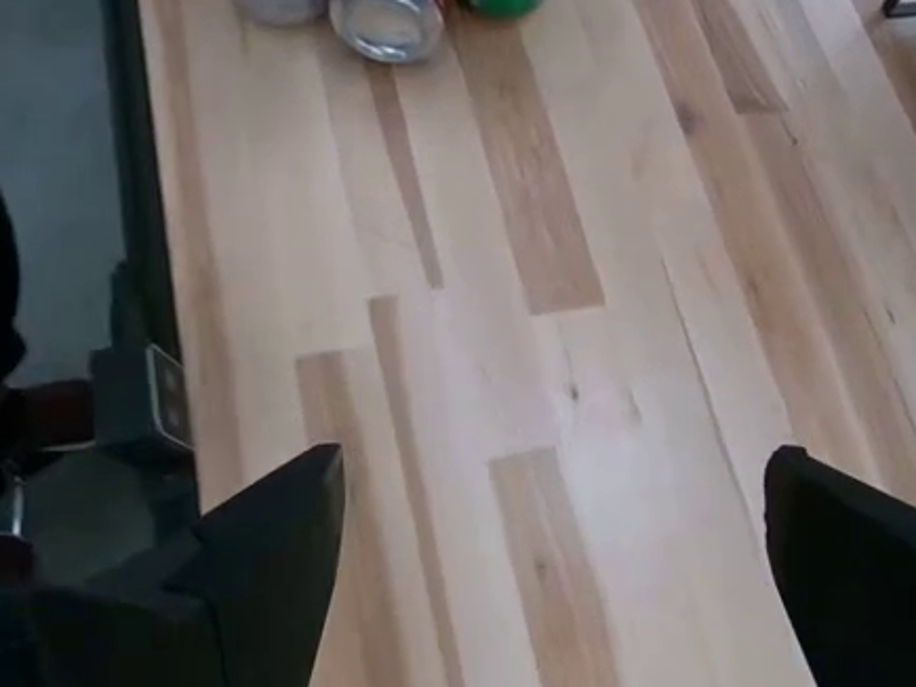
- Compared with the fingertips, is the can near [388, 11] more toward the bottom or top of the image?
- The can near [388, 11] is nearer the top of the image than the fingertips.
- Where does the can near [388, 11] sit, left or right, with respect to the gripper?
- It's left for the can near [388, 11].
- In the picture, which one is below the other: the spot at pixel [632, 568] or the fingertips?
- In the picture, the spot at pixel [632, 568] is below the fingertips.
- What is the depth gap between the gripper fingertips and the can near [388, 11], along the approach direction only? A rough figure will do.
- Roughly 34 cm.
